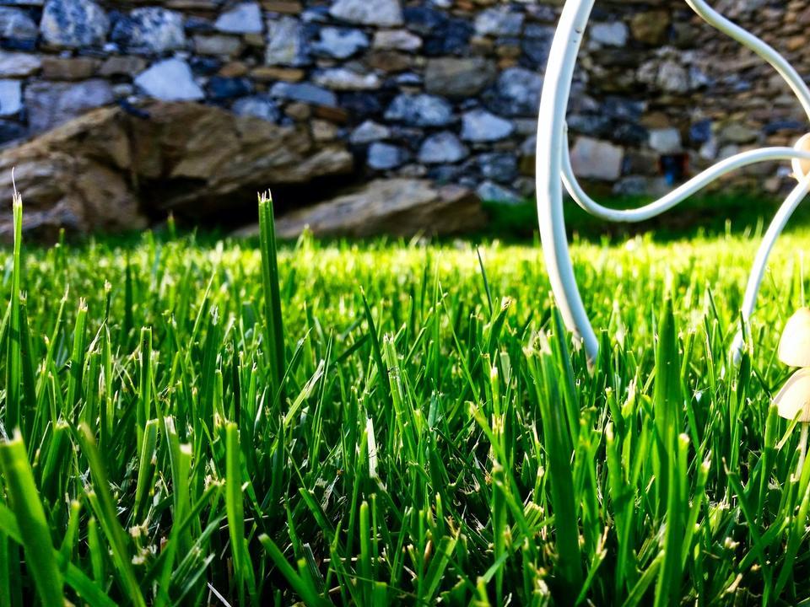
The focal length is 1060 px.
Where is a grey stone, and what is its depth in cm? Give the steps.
Location: (386, 211)
Edge pixels: (239, 233), (478, 204)
Apparent size = √((478 - 239)² + (233 - 204)²) = 241 px
Actual size ≈ 58.0 cm
Distance from the camera = focal length · actual size / apparent size = 1060 · 58.0 / 241 = 255.1 cm
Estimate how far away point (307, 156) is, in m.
2.738
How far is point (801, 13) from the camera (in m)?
3.011
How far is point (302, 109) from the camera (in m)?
2.852
